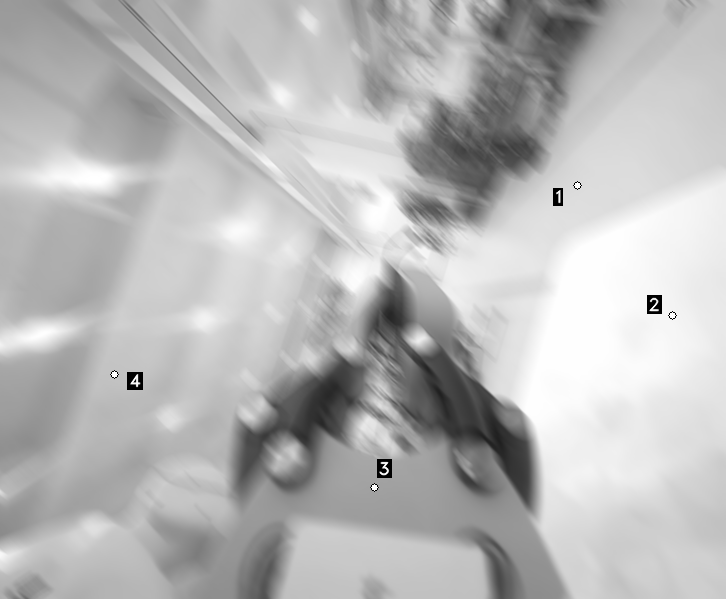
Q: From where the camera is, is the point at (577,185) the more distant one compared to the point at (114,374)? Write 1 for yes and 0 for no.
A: 0
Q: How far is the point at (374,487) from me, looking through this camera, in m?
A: 0.05 m.
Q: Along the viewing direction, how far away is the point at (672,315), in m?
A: 0.30 m from the camera.
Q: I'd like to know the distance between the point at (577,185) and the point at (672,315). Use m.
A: About 2.21 m apart.
